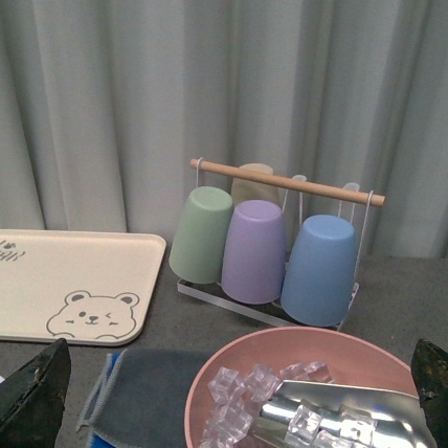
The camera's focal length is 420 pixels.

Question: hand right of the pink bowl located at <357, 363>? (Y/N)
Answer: N

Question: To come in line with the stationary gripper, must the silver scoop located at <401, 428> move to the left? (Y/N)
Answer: Y

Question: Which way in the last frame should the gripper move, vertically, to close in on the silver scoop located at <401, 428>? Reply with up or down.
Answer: down

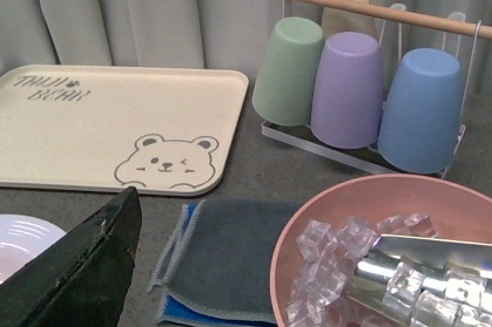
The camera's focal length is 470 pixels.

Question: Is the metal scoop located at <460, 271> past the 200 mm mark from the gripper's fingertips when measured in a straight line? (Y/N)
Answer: Y

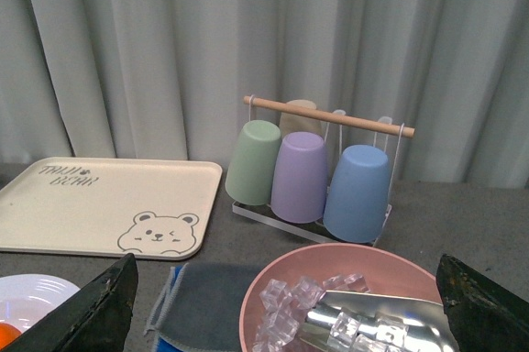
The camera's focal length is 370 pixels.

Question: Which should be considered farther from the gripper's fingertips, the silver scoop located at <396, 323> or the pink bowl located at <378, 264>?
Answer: the pink bowl

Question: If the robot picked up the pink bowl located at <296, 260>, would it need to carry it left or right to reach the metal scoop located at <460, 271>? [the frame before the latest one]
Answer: right

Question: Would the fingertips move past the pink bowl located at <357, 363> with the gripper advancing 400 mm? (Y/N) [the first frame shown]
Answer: Y

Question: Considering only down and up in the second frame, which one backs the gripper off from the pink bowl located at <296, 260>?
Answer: up

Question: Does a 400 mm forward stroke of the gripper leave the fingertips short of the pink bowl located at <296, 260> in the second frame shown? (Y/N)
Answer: N

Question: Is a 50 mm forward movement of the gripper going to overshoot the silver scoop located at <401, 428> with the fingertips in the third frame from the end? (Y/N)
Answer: N

